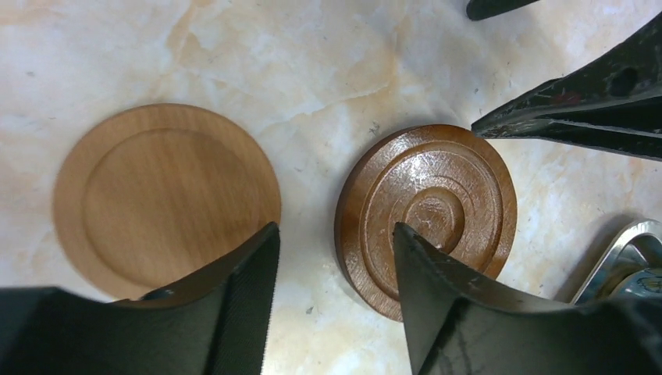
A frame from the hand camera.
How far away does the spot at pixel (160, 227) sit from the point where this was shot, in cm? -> 14.5 cm
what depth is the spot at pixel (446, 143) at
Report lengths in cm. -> 17.8 cm
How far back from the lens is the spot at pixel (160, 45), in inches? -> 5.5 in
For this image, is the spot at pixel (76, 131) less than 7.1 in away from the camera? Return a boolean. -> true
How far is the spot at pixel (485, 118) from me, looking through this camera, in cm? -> 15.4 cm
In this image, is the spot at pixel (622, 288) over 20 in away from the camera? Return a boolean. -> false
